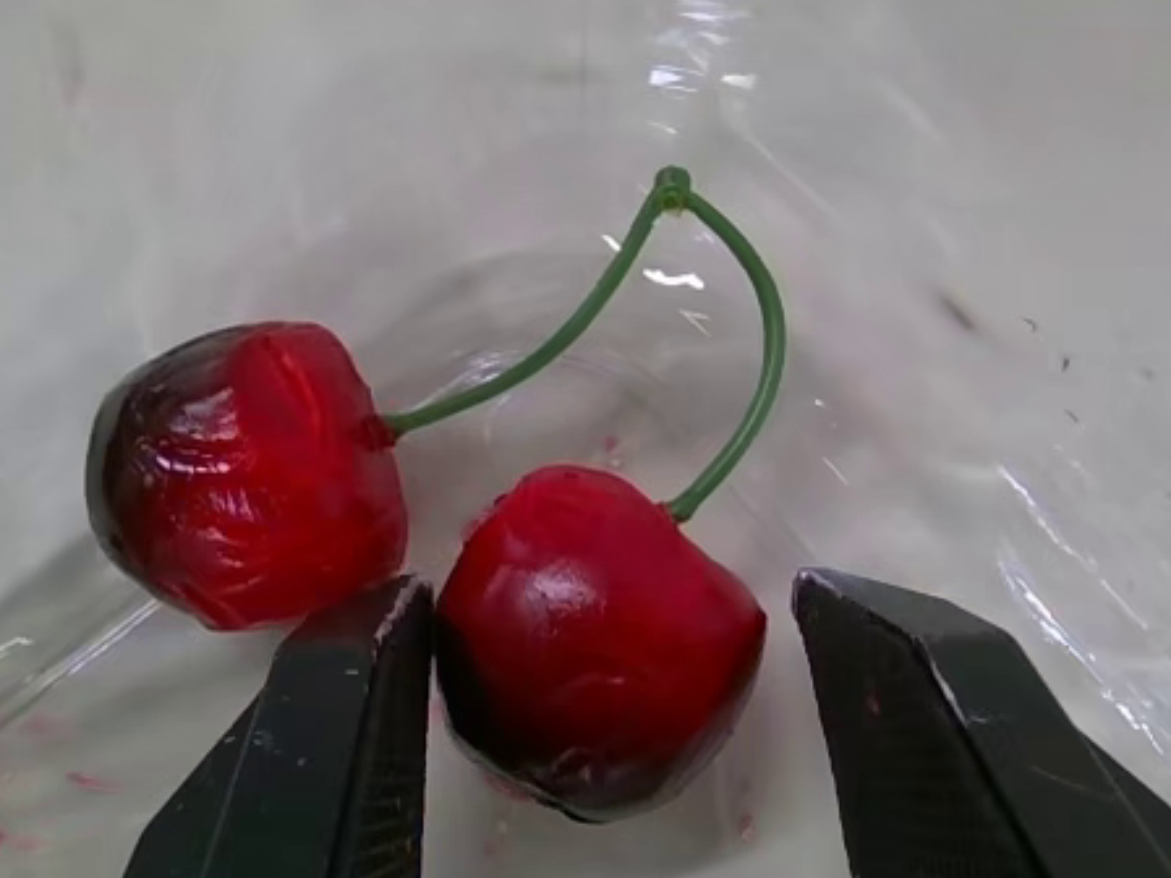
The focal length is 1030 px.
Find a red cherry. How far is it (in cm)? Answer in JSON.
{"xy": [244, 492], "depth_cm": 9.5}
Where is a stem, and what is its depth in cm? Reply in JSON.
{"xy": [667, 194], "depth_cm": 12.1}
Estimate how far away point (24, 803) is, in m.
0.112
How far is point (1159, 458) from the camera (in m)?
0.112
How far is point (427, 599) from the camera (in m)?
0.109
